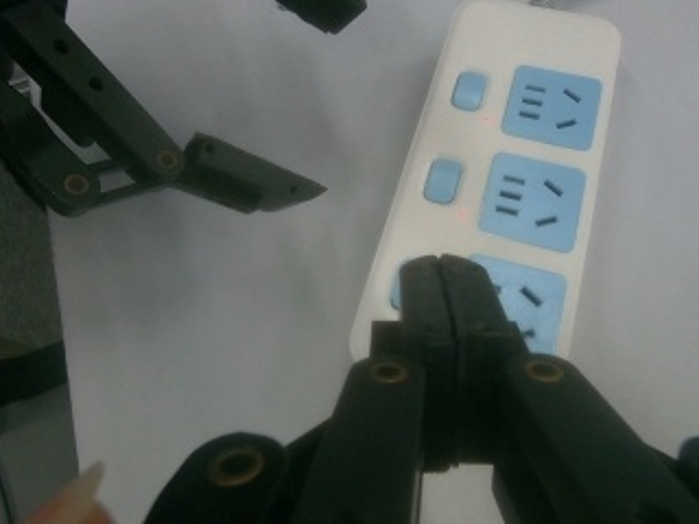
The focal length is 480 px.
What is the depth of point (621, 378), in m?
0.18
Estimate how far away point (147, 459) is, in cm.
17.6
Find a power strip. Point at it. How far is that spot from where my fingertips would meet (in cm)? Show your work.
Where the fingertips would meet: pixel (433, 298), depth ≈ 11.2 cm
Power strip: pixel (494, 197), depth ≈ 17.1 cm
Forward = object depth - fingertip depth = 17.1 - 11.2 = 5.9 cm
Right of the fingertips ≈ 2.7 cm
Down from the fingertips ≈ -3.2 cm
Total distance = √(forward² + right² + down²) = √(5.9² + 2.7² + (-3.2)²) = 7.2 cm
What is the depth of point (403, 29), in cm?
23.5
